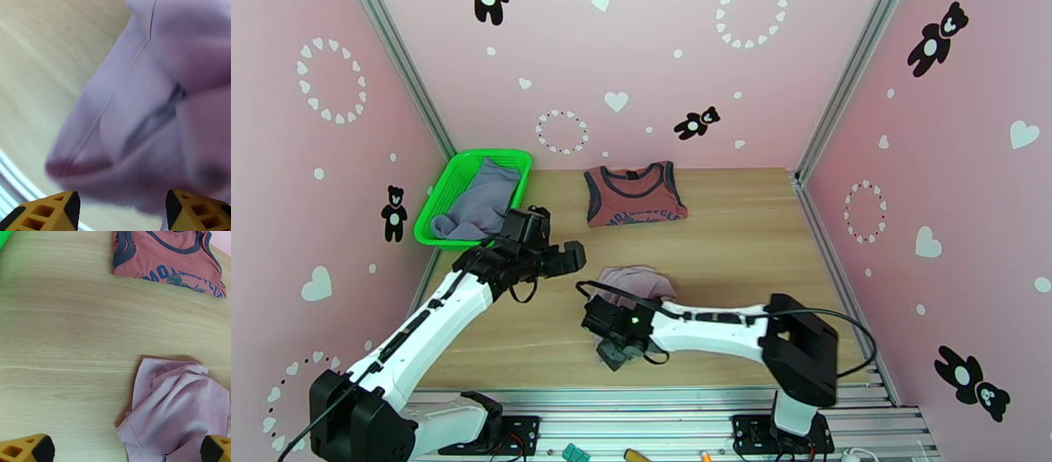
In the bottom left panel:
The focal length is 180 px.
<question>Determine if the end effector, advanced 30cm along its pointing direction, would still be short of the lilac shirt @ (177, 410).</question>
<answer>No</answer>
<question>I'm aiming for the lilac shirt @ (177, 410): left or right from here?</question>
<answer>Right</answer>
